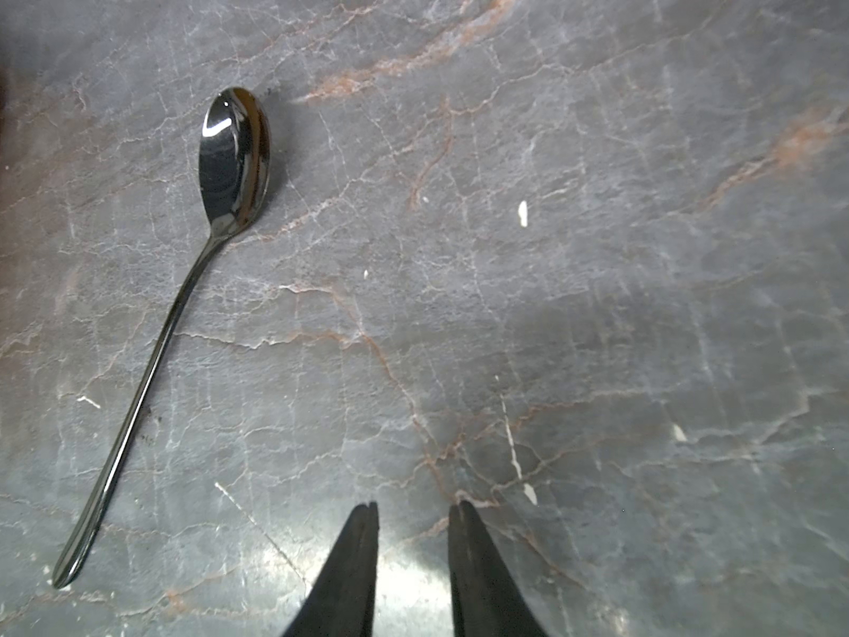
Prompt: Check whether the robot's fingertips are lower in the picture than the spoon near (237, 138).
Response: Yes.

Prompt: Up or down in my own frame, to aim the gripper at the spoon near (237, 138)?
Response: In gripper coordinates, pointing straight at the spoon near (237, 138) requires the gripper to move up.

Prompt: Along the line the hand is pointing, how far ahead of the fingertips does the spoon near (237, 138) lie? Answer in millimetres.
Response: The approach-axis offset between the TCP and the spoon near (237, 138) is 90 mm.

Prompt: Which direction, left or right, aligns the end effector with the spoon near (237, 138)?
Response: Relative to the gripper, the spoon near (237, 138) is on the left.

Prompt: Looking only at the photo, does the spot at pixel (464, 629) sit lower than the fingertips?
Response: Yes.

